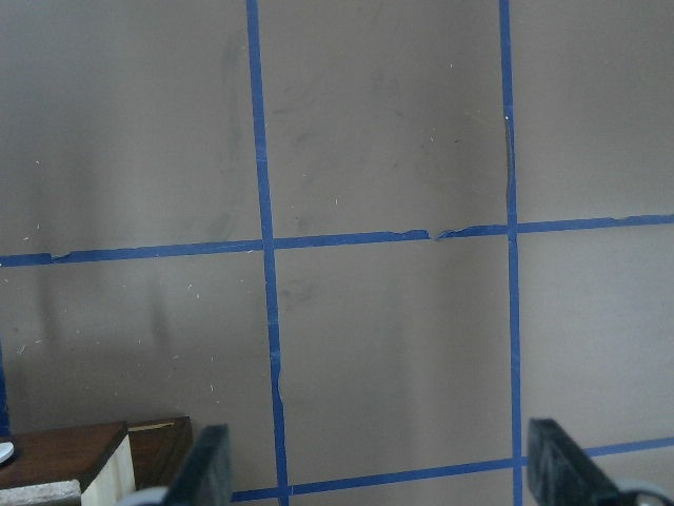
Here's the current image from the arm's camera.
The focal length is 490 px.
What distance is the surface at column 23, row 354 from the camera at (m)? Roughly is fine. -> Roughly 0.44 metres.
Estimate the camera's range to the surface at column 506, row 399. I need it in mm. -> 498 millimetres or so.
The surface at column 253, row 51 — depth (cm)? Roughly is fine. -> 44 centimetres or so.
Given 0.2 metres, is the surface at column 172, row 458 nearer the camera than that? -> no
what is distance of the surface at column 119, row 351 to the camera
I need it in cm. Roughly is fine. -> Somewhere near 45 centimetres.
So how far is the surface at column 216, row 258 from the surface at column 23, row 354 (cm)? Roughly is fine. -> roughly 19 centimetres
